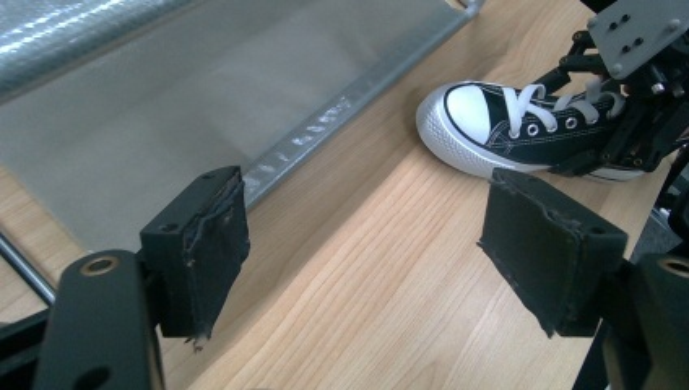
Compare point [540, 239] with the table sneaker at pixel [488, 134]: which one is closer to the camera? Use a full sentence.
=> Out of point [540, 239] and the table sneaker at pixel [488, 134], closest to the camera is point [540, 239].
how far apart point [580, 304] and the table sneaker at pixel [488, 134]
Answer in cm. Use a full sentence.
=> The 3D distance between point [580, 304] and the table sneaker at pixel [488, 134] comes to 24.2 centimetres.
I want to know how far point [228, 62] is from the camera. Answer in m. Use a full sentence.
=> From where the picture was taken, point [228, 62] is about 0.306 metres away.
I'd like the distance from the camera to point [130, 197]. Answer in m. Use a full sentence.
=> Point [130, 197] appears at a camera distance of 0.247 metres.
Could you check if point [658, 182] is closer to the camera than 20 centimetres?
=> nope
